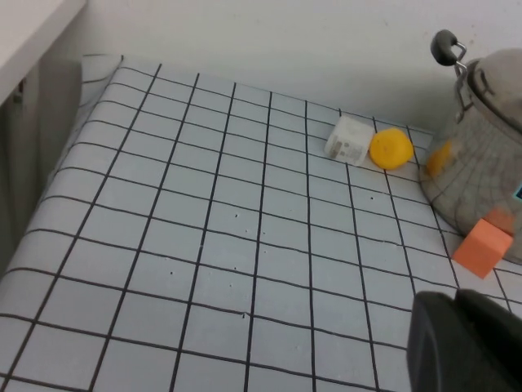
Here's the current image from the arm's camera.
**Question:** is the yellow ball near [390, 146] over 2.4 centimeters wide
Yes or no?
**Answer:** yes

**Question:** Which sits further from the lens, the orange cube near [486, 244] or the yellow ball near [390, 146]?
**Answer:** the yellow ball

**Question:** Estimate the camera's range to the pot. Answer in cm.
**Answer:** 53 centimeters

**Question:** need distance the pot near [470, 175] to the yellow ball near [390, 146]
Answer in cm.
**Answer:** 11 centimeters

